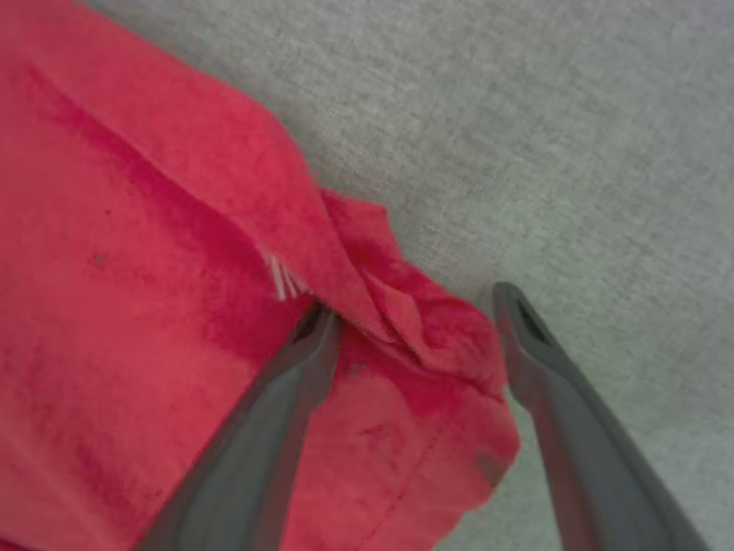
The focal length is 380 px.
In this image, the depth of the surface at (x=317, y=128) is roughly 0.094 m.
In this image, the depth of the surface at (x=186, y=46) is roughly 0.091 m.
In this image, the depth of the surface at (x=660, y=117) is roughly 0.092 m.
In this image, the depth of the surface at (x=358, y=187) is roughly 0.097 m.
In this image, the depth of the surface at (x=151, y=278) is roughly 0.102 m.
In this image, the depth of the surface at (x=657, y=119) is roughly 0.092 m.
